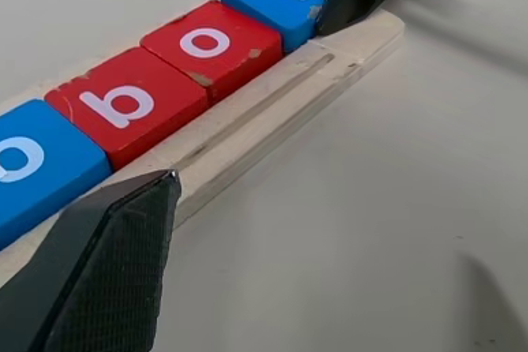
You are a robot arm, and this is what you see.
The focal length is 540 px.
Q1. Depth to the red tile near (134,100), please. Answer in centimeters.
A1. Roughly 13.9 cm.

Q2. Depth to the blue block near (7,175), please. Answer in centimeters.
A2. Roughly 11.9 cm.

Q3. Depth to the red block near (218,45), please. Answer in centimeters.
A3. Roughly 15.5 cm.

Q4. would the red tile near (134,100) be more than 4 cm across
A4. No.

